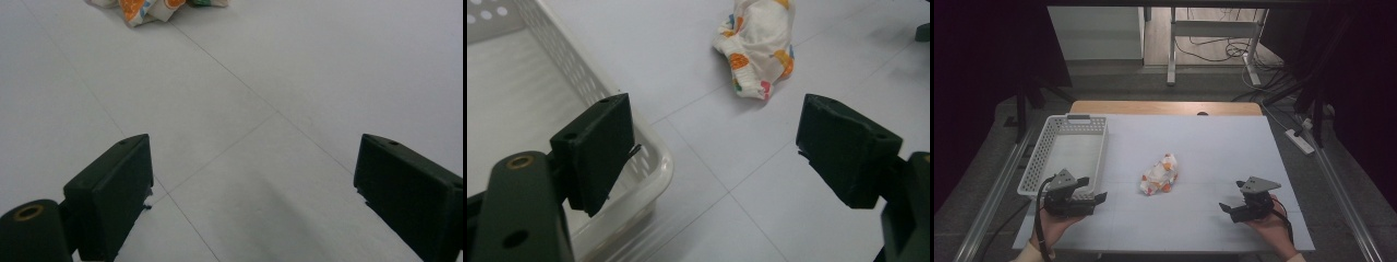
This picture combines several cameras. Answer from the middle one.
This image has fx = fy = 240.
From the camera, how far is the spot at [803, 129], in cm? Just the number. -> 10.4
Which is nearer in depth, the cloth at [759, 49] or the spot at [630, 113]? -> spot at [630, 113]
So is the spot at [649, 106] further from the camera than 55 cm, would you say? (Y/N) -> N
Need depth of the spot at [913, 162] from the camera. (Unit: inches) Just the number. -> 2.6
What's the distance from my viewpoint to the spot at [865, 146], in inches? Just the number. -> 2.9
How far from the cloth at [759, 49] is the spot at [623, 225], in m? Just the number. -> 0.200
